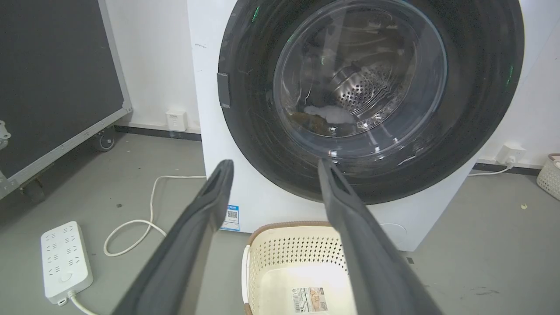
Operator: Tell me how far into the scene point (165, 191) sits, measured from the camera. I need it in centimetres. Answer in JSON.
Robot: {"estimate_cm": 82.7}
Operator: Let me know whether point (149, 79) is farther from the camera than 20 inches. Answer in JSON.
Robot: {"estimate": true}
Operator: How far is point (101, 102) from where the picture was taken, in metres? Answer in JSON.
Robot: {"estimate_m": 0.908}
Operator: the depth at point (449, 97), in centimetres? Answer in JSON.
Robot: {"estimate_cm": 35.8}
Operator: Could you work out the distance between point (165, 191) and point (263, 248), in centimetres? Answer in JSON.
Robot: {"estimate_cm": 49.8}
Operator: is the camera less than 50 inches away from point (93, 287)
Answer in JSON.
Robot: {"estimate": true}
